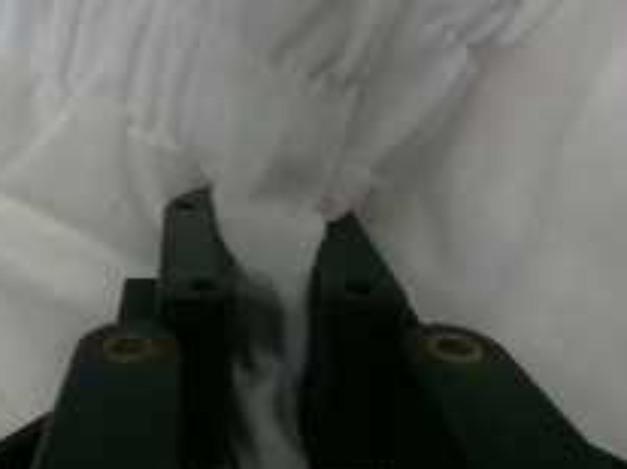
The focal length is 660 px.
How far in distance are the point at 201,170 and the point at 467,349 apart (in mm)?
59

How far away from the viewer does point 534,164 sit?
120 mm

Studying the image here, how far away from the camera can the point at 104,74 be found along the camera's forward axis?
13.0cm

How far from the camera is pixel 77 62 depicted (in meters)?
0.133

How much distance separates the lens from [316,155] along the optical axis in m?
0.090

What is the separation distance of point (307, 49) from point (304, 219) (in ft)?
0.074

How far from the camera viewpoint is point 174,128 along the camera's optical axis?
0.120 metres

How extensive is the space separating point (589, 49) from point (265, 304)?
0.266 ft

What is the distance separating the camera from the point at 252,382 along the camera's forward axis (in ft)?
0.281

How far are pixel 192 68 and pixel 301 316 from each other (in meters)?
0.057

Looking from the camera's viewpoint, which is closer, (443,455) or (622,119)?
(443,455)

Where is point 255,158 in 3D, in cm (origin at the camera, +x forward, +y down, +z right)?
(9.0, -1.0, -0.8)

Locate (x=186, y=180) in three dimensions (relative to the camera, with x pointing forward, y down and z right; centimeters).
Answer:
(11.6, -1.0, -2.3)

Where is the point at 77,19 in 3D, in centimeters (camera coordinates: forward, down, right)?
(13.3, -4.6, -5.0)

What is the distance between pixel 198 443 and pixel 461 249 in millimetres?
61

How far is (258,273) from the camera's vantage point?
88 millimetres

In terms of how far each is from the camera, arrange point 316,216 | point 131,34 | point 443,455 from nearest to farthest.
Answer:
point 443,455 → point 316,216 → point 131,34

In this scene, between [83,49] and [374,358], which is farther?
[83,49]

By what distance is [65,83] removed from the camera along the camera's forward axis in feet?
0.441

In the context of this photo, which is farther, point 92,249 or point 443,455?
point 92,249

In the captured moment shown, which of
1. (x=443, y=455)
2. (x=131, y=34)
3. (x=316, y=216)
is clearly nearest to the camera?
(x=443, y=455)

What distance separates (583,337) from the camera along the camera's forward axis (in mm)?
121
